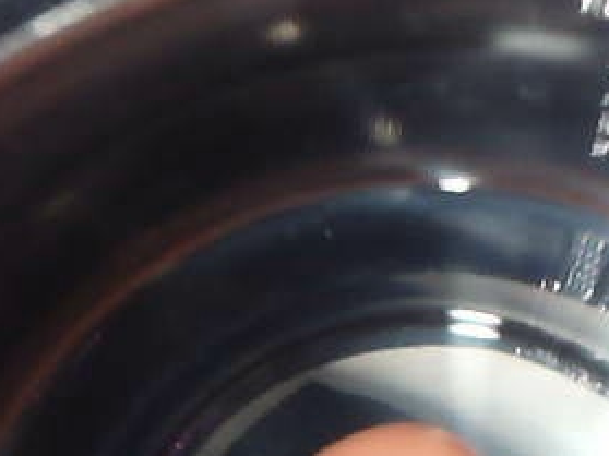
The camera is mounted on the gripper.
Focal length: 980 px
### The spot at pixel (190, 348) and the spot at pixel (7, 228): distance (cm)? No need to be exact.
5 centimetres.

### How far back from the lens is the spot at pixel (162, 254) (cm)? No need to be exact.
20 centimetres.

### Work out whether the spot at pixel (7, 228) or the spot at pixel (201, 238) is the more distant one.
The spot at pixel (201, 238).

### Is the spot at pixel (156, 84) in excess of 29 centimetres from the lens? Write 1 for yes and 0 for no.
0

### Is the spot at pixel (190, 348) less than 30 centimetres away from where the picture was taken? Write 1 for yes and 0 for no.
1

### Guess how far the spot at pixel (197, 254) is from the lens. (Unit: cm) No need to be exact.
20 centimetres.

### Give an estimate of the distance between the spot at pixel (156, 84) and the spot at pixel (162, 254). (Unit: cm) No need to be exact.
4 centimetres.

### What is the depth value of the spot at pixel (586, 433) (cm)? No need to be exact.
21 centimetres.

